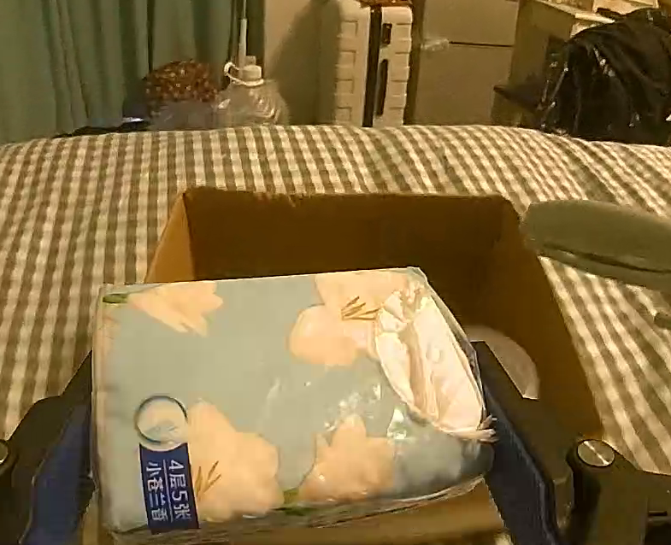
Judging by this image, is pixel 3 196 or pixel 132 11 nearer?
pixel 3 196

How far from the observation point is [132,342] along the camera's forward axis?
93 millimetres

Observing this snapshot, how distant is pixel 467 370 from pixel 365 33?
1.739m

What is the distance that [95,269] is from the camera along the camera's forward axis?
0.405m

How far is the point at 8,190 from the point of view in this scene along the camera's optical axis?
0.457m

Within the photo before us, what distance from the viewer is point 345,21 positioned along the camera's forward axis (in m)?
1.602

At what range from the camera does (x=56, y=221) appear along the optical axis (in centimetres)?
43.7

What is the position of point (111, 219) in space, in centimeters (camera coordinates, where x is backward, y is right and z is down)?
(-44.5, -20.2, -4.5)

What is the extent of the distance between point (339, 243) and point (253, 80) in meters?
1.355

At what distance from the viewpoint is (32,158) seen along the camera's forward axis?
0.500 metres

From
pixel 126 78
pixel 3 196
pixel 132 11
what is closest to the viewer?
pixel 3 196

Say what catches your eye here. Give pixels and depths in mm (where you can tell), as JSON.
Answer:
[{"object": "clip", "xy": [627, 244]}, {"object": "blue tissue pack", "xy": [276, 395], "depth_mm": 92}, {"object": "open cardboard box", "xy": [355, 224], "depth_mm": 339}]

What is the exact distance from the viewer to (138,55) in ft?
6.510

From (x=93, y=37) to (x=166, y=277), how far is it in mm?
2053

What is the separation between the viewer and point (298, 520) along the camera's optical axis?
0.085 metres

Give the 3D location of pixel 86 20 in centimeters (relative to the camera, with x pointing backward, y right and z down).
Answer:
(-180.4, -101.5, -101.7)

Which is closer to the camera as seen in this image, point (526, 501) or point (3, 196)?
point (526, 501)

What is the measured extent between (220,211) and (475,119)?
183.2 centimetres
